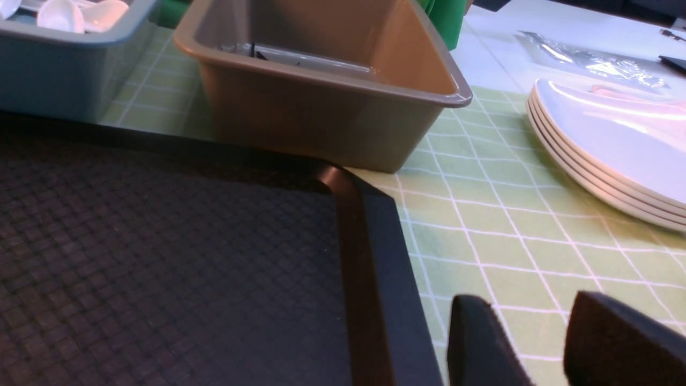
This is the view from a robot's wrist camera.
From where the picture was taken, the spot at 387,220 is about 325 mm away.
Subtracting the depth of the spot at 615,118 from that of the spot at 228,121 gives -235 mm.
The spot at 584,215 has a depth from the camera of 442 mm.
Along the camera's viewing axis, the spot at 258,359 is 251 mm out.
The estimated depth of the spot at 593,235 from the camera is 421 mm.
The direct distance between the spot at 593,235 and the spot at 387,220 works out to 208 mm.
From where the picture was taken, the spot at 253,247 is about 314 mm away.
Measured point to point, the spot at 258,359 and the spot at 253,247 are 82 mm apart.
